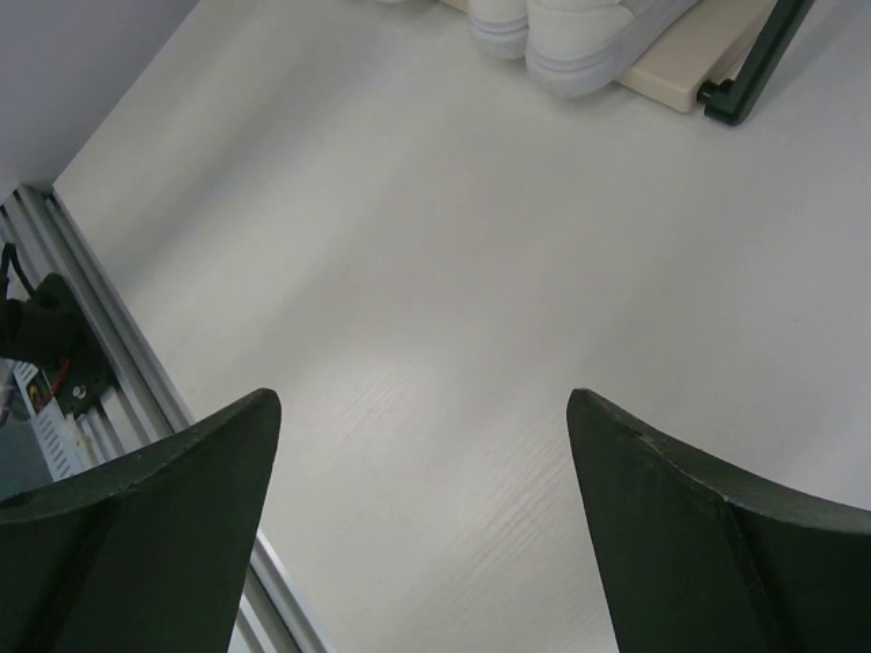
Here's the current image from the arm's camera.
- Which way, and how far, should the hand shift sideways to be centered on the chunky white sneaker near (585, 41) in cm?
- Right 10.4 centimeters.
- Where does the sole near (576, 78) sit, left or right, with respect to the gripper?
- Right.
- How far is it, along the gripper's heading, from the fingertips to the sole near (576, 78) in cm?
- Roughly 29.5 centimeters.
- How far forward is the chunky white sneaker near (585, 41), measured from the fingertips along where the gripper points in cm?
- Roughly 29.0 centimeters.
